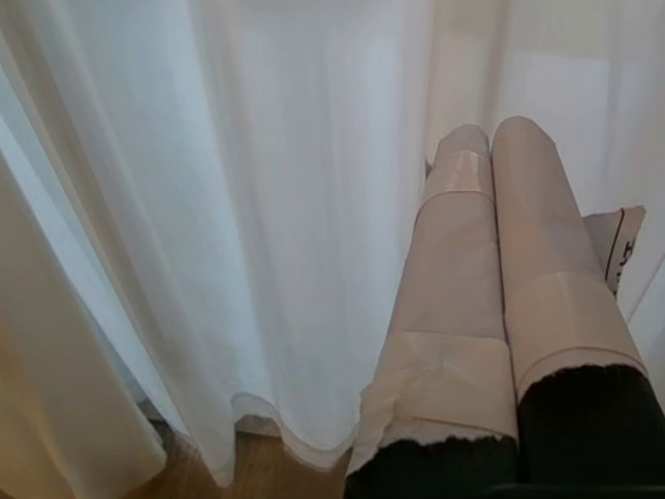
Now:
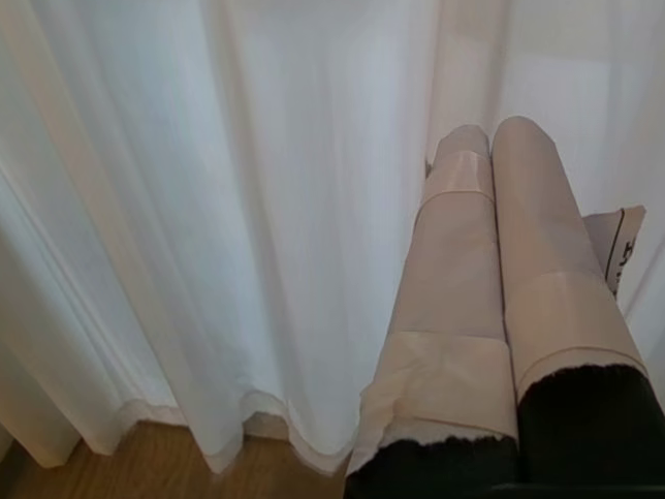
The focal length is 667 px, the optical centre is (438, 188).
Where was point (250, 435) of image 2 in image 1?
[248, 433]
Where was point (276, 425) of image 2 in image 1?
[269, 426]
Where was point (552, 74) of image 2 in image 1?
[552, 72]
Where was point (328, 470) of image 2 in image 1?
[325, 467]
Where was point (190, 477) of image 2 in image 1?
[188, 476]
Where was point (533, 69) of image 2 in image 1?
[532, 67]
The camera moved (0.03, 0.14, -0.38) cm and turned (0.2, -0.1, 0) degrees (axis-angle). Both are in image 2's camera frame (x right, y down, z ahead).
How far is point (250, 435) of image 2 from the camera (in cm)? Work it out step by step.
Same point in image 1: (248, 433)
Lens distortion: small
With the camera's turn undone = (248, 433) rotated by (-0.2, 0.1, 0) degrees = (249, 436)
Parallax in x = 249 - 250 = -1 px, too small to triangulate
Estimated depth: about 109.7 cm
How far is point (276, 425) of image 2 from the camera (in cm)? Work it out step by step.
Same point in image 1: (269, 426)
Lens distortion: small
With the camera's turn undone = (269, 426) rotated by (-0.2, 0.1, 0) degrees = (270, 429)
Parallax in x = 270 - 276 = -6 px, too small to triangulate
Estimated depth: about 106.7 cm
